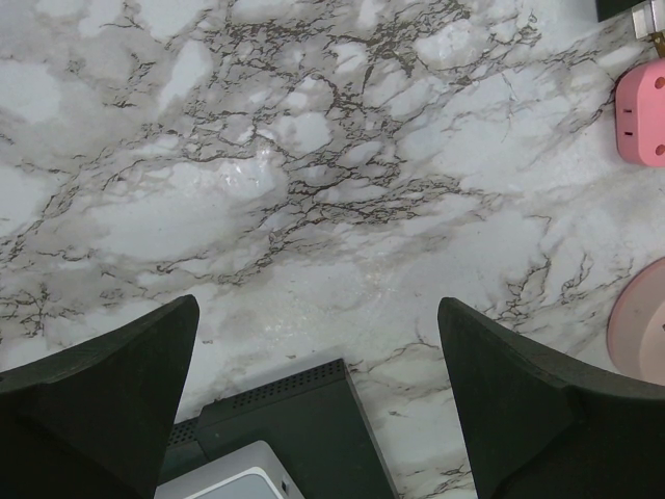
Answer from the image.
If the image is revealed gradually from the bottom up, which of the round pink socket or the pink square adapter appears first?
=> the round pink socket
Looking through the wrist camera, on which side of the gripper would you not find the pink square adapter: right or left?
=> left
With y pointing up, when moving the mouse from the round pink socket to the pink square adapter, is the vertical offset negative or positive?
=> positive
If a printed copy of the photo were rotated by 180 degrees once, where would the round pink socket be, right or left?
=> left
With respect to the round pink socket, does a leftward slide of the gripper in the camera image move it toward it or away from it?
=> away from it
